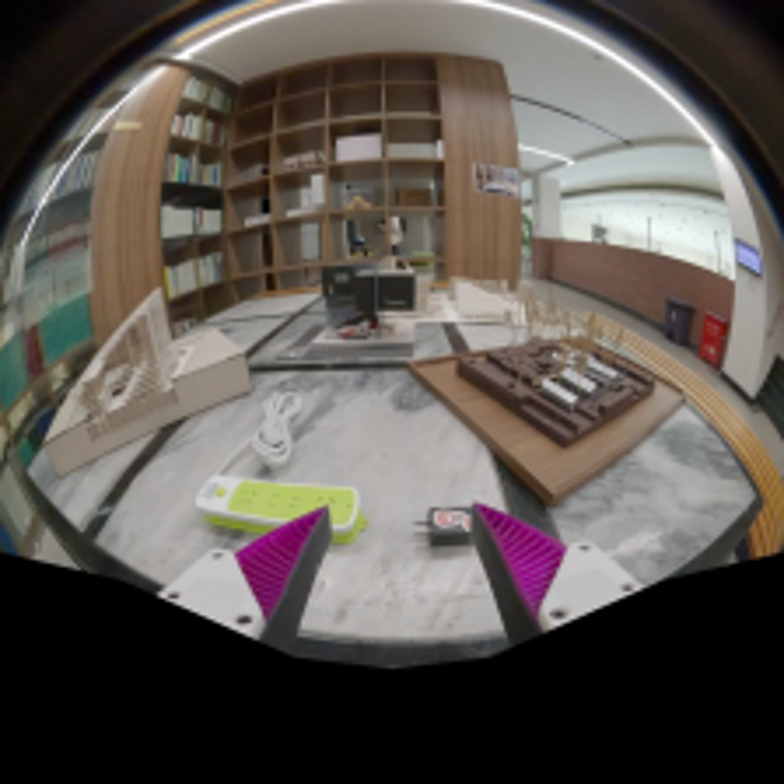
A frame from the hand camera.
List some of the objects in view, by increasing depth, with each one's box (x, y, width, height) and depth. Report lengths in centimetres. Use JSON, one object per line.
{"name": "green power strip", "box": [196, 476, 172, 66], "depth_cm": 29.2}
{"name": "wooden board", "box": [410, 357, 272, 147], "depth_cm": 35.6}
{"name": "white coiled cable", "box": [217, 392, 84, 80], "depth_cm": 39.0}
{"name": "brown architectural model", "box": [455, 336, 199, 112], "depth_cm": 46.8}
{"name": "white architectural model", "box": [452, 276, 66, 46], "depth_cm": 114.3}
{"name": "white box", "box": [336, 133, 46, 28], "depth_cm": 217.2}

